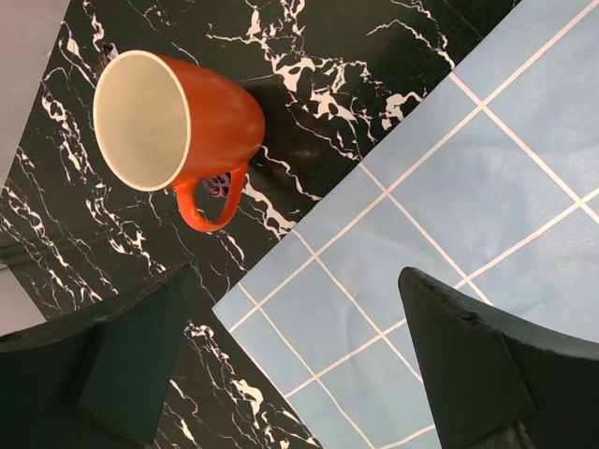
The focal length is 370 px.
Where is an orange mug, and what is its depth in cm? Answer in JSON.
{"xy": [175, 125], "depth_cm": 28.8}
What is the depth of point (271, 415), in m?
0.366
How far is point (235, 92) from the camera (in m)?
0.255
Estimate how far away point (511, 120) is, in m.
0.220
